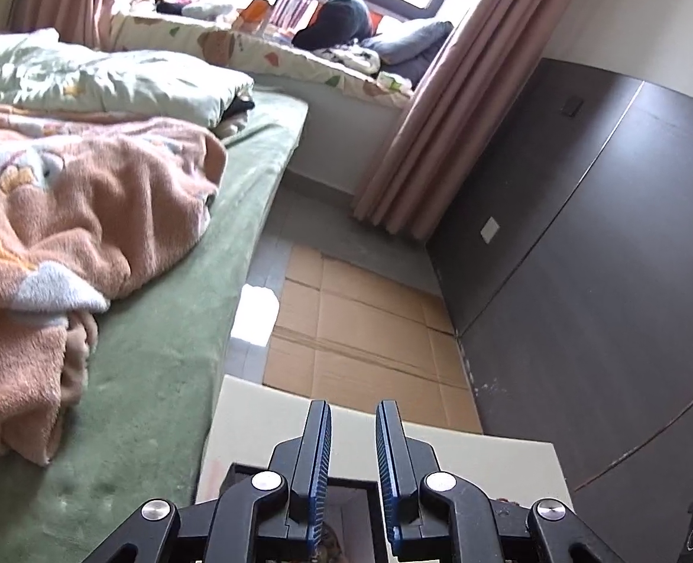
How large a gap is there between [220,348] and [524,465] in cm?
38.5

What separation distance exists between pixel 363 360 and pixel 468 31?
4.369ft

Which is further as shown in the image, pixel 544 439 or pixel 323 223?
pixel 323 223

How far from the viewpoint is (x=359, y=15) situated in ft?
5.136

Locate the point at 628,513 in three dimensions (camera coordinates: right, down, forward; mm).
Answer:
(587, 458, 461)

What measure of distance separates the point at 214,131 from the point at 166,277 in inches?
18.81

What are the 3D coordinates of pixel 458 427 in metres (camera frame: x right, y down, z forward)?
(0.338, 0.432, 0.995)

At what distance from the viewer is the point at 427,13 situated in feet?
6.286

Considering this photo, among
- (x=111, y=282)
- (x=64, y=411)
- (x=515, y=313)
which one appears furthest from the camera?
(x=515, y=313)

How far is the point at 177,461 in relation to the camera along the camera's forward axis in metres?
0.233

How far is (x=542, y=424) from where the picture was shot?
2.667 feet

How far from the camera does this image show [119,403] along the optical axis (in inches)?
9.49

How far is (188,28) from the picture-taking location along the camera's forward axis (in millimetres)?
1234

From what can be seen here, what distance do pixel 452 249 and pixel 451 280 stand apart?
164 mm

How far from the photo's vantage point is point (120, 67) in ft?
1.998

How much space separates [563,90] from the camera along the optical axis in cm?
113.0

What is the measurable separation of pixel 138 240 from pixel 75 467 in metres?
0.236

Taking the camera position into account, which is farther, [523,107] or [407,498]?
[523,107]

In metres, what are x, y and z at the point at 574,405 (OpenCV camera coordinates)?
(0.569, 0.294, 0.739)

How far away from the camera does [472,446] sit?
0.367 meters

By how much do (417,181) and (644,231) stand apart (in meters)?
1.022

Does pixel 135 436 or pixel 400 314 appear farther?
pixel 400 314

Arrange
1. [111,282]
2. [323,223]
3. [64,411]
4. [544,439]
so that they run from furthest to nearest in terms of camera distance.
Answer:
1. [323,223]
2. [544,439]
3. [111,282]
4. [64,411]
